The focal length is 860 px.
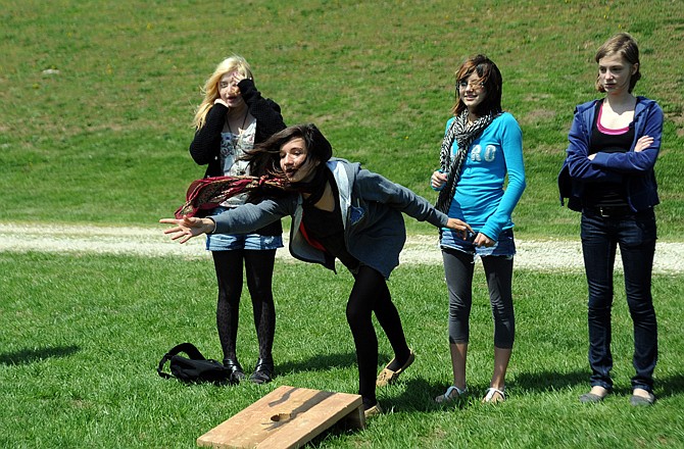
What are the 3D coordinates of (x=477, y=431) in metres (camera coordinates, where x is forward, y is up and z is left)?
(4.46, -1.07, -0.70)

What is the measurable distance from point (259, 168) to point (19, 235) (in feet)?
35.1

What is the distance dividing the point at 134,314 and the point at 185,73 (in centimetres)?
1974

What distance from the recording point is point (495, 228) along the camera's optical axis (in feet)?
15.9

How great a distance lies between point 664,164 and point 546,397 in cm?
1260

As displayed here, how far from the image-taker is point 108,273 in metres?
10.3

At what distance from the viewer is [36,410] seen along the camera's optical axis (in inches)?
206

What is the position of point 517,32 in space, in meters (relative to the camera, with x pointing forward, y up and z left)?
(25.36, 5.67, -5.16)

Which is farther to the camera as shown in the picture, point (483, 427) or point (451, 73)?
point (451, 73)

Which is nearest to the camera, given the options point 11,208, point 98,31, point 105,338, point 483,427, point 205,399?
point 483,427

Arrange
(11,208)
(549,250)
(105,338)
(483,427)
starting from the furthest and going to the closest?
1. (11,208)
2. (549,250)
3. (105,338)
4. (483,427)

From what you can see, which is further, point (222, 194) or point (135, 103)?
point (135, 103)

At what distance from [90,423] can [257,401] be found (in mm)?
963

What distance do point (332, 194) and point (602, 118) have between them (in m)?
1.61

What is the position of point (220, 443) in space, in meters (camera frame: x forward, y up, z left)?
(4.25, -1.08, 0.60)

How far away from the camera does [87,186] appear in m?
19.5

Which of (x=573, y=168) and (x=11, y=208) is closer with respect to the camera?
(x=573, y=168)

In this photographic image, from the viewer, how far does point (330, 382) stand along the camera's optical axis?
570 cm

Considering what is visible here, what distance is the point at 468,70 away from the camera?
16.4ft

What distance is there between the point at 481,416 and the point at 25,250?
968 centimetres

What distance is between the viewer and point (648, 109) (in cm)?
477

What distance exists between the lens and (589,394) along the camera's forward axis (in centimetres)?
493

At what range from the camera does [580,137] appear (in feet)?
16.3
